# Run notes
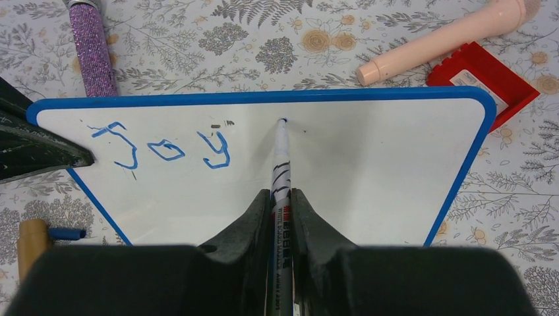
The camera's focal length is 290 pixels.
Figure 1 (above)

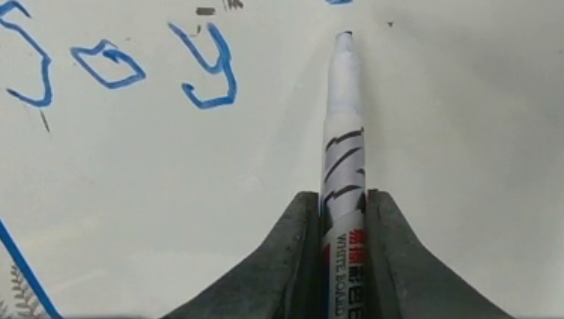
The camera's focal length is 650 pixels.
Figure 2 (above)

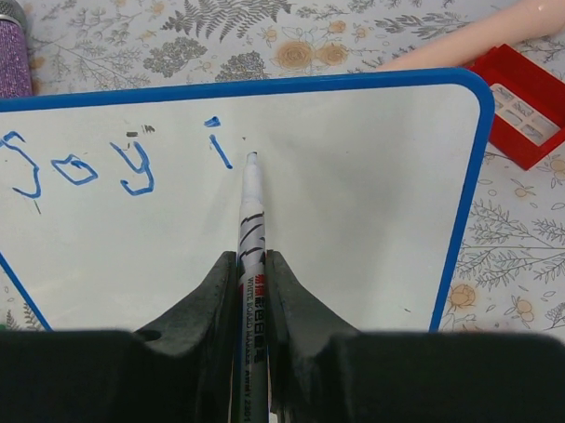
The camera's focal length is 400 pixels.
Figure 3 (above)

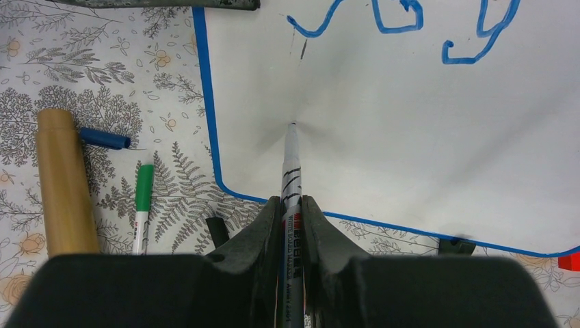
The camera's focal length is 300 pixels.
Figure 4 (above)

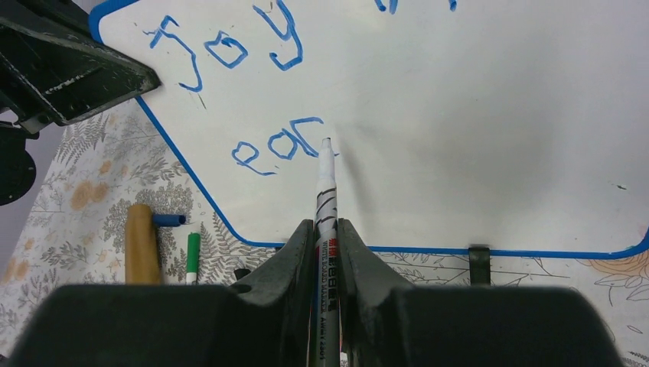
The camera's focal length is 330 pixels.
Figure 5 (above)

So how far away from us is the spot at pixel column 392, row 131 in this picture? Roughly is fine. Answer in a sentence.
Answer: In camera coordinates, the spot at pixel column 392, row 131 has a depth of 0.19m.
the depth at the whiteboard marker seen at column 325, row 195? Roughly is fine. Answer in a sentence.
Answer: Along the camera's viewing axis, the whiteboard marker seen at column 325, row 195 is 0.15m out.
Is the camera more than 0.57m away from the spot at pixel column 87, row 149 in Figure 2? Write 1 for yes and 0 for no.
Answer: 0
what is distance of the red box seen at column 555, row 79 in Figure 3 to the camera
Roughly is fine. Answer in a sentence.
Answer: The red box seen at column 555, row 79 in Figure 3 appears at a camera distance of 0.36m.
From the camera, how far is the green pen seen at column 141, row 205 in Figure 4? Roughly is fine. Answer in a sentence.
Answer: Looking through the camera, the green pen seen at column 141, row 205 in Figure 4 is about 0.26m away.
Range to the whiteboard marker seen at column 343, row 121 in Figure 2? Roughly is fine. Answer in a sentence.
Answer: Measured from the camera, the whiteboard marker seen at column 343, row 121 in Figure 2 is 0.15m away.
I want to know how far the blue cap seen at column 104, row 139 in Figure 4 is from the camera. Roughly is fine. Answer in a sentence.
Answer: Seen from the camera, the blue cap seen at column 104, row 139 in Figure 4 lies at a depth of 0.27m.
